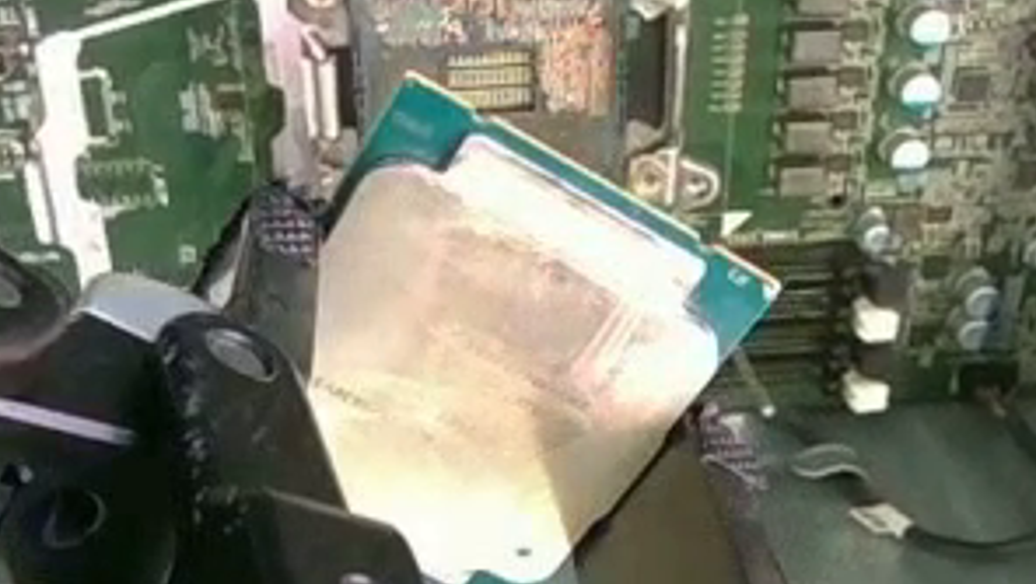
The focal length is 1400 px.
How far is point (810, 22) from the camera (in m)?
0.292
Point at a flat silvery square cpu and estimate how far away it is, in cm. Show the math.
Position in the image: (519, 372)
Opposite edges: (320, 264), (653, 457)
Size in the image = sqrt((653 - 320)^2 + (457 - 264)^2) = 385 px
Physical size ≈ 4.1 cm
Depth = focal length * physical size / size in the image = 1400 * 4.1 / 385 = 14.9 cm
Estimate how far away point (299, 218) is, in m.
0.141
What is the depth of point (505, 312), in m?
0.140
